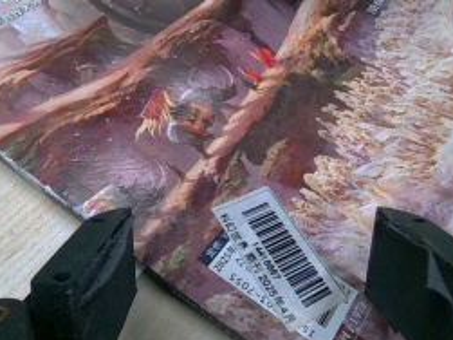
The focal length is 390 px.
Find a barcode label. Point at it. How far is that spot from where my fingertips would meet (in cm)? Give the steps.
Where the fingertips would meet: pixel (253, 243), depth: about 11.4 cm
Barcode label: pixel (304, 292), depth: about 11.0 cm
Forward = object depth - fingertip depth = 11.0 - 11.4 = -0.4 cm
Right of the fingertips: about 1.4 cm
Down from the fingertips: about 1.3 cm
Total distance = sqrt(forward^2 + right^2 + down^2) = sqrt((-0.4)^2 + 1.4^2 + 1.3^2) = 2.0 cm
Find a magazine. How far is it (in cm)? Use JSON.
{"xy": [249, 118], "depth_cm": 13.5}
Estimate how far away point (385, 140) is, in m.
0.137
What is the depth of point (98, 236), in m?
0.078
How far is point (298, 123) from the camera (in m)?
0.136
